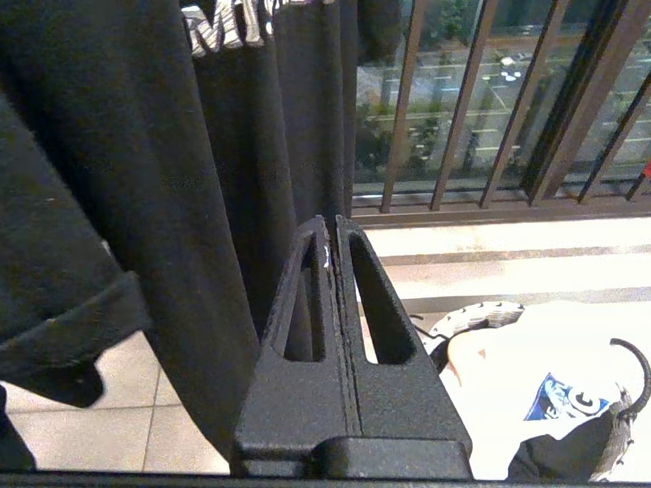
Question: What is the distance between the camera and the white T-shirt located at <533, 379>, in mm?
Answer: In this image, the depth of the white T-shirt located at <533, 379> is roughly 802 millimeters.

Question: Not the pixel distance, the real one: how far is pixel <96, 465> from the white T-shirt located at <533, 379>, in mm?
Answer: As the crow flies, pixel <96, 465> to the white T-shirt located at <533, 379> is 986 millimeters.

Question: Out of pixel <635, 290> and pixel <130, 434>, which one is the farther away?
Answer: Of pixel <635, 290> and pixel <130, 434>, the more remote from the camera is pixel <635, 290>.

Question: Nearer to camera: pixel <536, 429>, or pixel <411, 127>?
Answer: Measured from the camera, the closer of pixel <536, 429> and pixel <411, 127> is pixel <536, 429>.

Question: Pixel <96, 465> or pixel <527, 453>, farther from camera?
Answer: Of pixel <96, 465> and pixel <527, 453>, the more distant from the viewpoint is pixel <96, 465>.

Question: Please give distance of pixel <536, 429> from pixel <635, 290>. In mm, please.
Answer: Measured point to point, pixel <536, 429> and pixel <635, 290> are 826 millimeters apart.

